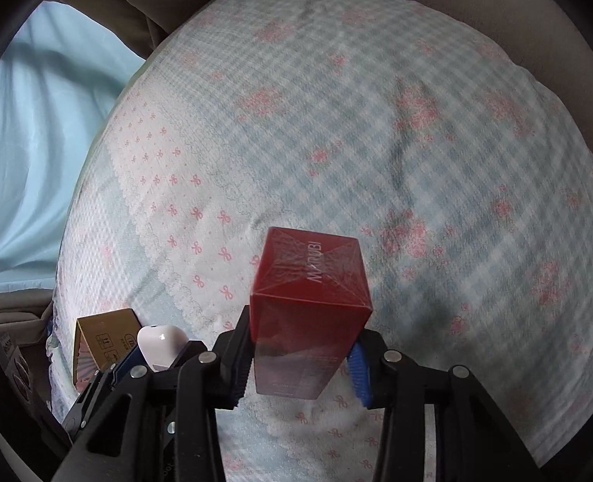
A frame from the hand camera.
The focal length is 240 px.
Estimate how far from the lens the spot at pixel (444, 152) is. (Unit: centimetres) 14.9
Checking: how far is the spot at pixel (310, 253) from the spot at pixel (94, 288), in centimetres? 49.1
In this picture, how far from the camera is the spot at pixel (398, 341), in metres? 0.161
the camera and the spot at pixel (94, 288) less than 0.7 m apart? Yep.
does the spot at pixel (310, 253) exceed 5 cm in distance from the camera Yep.
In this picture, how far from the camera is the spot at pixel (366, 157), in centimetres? 17.3
